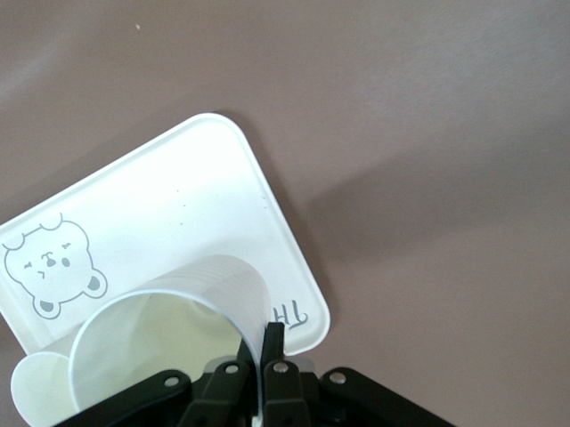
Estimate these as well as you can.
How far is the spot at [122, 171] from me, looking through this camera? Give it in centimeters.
around 30.8 cm
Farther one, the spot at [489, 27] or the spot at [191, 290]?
the spot at [489, 27]
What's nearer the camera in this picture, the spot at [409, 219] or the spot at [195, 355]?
the spot at [195, 355]
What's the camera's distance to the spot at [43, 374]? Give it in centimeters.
around 28.2 cm
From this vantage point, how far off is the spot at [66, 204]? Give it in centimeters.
around 32.4 cm
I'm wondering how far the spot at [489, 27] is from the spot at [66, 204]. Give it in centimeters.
around 38.3 cm
